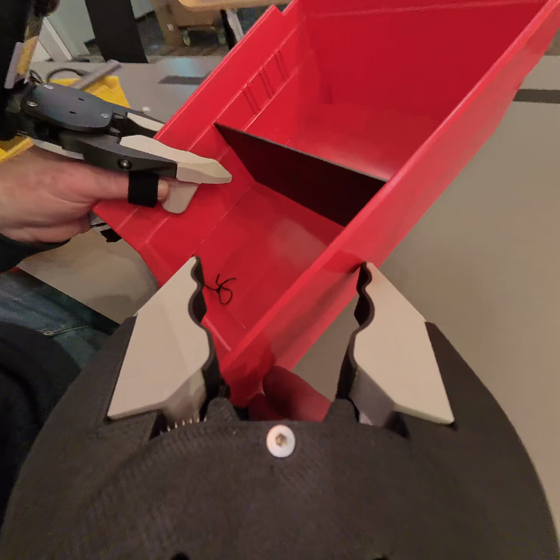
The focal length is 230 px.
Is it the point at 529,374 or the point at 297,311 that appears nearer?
the point at 297,311

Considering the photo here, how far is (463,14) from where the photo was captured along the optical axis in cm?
15.9

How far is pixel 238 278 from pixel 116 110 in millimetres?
183

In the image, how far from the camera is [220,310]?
0.709ft

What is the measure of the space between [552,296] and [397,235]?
182 mm

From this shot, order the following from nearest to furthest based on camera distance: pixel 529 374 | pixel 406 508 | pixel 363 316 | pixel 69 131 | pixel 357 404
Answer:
pixel 406 508 → pixel 357 404 → pixel 363 316 → pixel 69 131 → pixel 529 374

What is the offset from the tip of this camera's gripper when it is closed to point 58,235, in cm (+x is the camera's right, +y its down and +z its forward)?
(-19.8, -2.5, 5.8)

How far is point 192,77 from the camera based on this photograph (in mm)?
647

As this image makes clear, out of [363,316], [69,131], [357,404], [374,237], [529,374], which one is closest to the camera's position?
[357,404]

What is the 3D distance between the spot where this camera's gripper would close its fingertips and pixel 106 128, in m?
0.168

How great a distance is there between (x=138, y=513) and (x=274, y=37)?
330 millimetres

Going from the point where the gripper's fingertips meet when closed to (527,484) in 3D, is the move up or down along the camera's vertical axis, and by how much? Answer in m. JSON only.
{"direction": "down", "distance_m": 0.056}

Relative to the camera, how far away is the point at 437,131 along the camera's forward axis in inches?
4.30

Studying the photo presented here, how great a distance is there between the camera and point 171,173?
0.198m

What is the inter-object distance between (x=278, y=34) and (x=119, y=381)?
12.27 inches

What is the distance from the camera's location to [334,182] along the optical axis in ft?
0.546

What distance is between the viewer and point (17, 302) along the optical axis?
1.110 ft

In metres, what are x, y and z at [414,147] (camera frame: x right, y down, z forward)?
(0.122, -0.121, 0.214)

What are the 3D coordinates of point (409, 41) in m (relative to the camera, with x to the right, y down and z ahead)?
(0.104, -0.192, 0.190)

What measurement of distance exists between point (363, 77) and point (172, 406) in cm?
31.2

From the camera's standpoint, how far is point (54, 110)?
16.3 cm

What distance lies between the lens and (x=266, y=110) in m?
0.253

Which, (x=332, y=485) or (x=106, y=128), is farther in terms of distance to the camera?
(x=106, y=128)

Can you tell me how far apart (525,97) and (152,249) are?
2.006ft

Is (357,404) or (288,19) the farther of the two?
(288,19)

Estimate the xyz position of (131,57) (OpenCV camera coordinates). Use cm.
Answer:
(-64.8, -97.2, 102.8)

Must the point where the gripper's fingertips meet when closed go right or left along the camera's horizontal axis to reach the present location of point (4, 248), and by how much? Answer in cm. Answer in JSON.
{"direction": "left", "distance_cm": 22.7}
